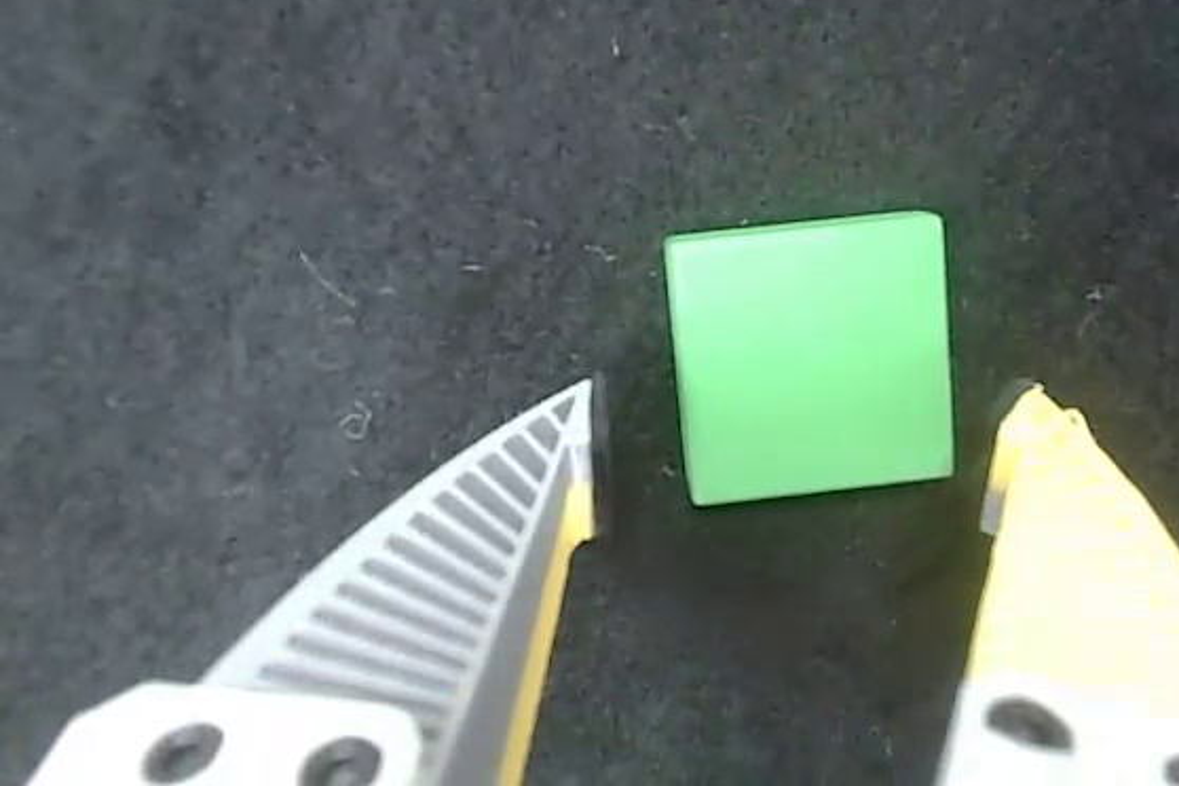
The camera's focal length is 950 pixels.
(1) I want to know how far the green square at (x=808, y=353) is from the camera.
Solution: 13.0 centimeters
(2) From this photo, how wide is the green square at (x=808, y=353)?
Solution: 3.8 centimeters
